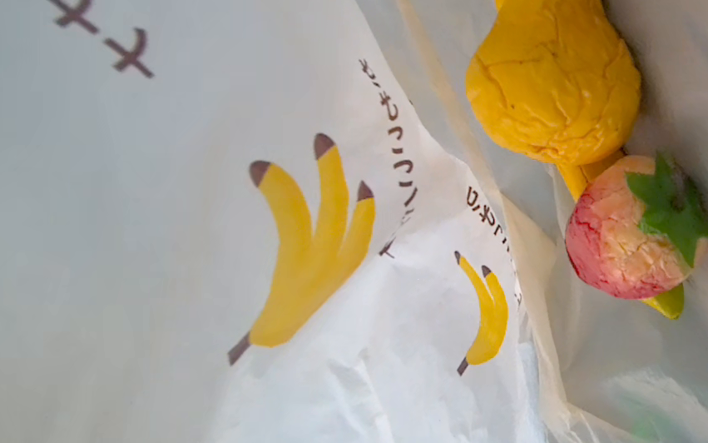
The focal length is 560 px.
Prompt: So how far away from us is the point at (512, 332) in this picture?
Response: It's 25.9 cm away.

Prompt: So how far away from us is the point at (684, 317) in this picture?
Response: It's 22.0 cm away.

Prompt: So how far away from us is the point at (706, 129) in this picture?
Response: It's 15.4 cm away.

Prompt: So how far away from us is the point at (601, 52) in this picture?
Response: It's 17.7 cm away.

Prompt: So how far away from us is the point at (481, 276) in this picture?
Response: It's 24.8 cm away.

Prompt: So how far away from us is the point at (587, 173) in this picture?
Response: It's 20.9 cm away.

